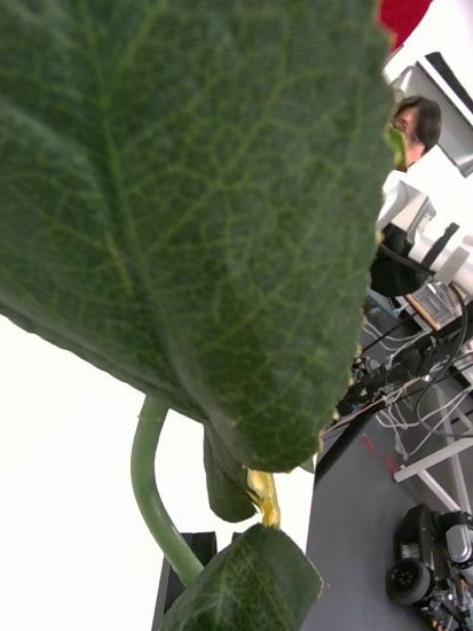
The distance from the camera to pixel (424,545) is 2.13 meters.
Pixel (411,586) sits 1.93 meters from the camera.
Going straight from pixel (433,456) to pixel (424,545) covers 0.66 meters.
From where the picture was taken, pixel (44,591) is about 0.37 meters away.
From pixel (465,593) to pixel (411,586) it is 0.35 meters.
